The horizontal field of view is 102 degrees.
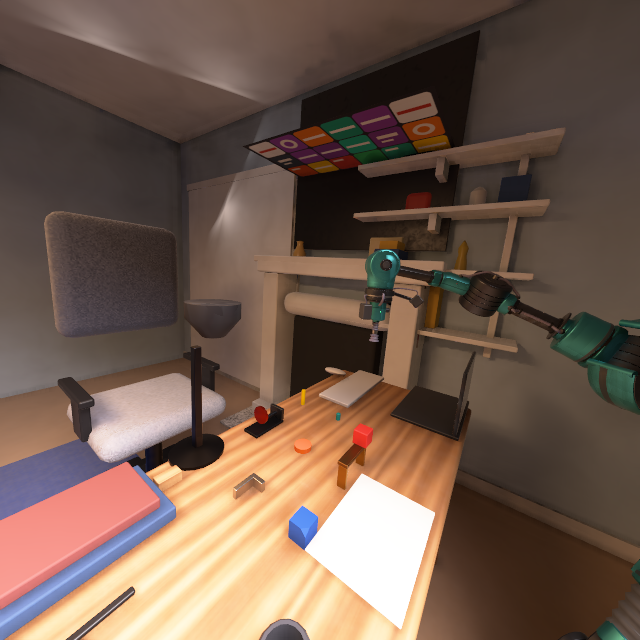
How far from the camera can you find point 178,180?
3.070 m

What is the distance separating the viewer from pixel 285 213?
218.2cm

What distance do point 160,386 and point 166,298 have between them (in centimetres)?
49.9

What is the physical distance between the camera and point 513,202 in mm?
1196

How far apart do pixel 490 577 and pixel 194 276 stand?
3372mm

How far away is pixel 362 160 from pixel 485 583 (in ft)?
7.365

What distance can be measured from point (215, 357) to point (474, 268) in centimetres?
267.8

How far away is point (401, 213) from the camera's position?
4.874 ft

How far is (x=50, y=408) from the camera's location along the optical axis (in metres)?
2.117

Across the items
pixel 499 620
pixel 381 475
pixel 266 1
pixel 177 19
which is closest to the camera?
pixel 381 475

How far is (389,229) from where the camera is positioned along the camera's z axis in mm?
1677

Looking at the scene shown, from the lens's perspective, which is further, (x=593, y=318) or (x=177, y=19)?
(x=177, y=19)

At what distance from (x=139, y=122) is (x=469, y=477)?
13.672 feet

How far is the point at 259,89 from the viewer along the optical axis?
6.584 ft

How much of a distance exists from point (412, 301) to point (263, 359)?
5.863 feet

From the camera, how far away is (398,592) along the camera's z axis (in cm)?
42.4

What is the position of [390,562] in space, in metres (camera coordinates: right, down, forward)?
(0.127, 0.436, 0.467)

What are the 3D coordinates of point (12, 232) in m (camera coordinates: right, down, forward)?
(-2.503, -0.712, 2.115)

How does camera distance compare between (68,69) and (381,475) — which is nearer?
(381,475)

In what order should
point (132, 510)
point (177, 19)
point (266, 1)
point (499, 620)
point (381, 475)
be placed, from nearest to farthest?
point (132, 510)
point (381, 475)
point (499, 620)
point (266, 1)
point (177, 19)

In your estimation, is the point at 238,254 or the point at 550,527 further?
the point at 238,254

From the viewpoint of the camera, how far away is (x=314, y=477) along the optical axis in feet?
2.144

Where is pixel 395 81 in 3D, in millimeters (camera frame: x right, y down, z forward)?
(454, -1434, 1563)
